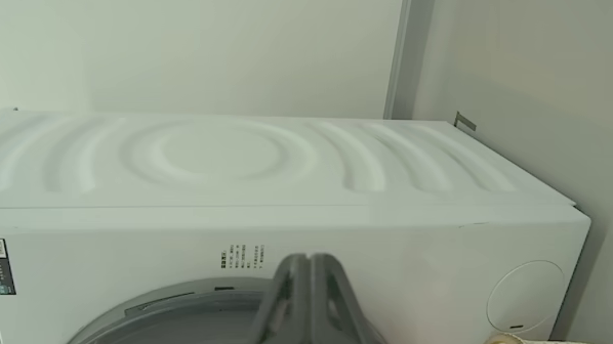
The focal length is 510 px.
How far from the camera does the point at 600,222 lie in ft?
2.050

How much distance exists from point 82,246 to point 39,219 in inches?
2.02

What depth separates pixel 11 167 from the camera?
2.017 ft

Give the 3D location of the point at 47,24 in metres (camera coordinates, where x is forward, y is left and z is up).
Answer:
(0.945, 0.467, 0.264)

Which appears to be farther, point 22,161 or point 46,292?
point 22,161

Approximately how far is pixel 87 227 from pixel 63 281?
0.067 m

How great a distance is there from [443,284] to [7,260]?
17.93 inches

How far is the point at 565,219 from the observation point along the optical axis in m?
0.556

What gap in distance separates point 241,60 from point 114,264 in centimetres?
61.2

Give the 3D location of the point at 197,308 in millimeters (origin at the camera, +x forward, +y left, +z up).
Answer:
(503, 114, -141)

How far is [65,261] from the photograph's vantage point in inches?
19.33

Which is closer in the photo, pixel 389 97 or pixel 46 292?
pixel 46 292

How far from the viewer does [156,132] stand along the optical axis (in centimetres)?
78.0

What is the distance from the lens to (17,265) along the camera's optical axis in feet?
1.580

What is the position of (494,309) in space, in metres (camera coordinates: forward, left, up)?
(0.570, -0.218, -0.159)

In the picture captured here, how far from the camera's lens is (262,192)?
0.605m

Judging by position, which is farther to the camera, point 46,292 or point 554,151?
point 554,151

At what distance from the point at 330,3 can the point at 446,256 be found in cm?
63.2

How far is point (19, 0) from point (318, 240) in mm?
746

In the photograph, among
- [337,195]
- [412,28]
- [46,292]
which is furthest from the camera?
[412,28]

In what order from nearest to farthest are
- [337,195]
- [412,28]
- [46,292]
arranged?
[46,292], [337,195], [412,28]

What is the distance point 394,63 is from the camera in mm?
1078

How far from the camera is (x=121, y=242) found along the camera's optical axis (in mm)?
494
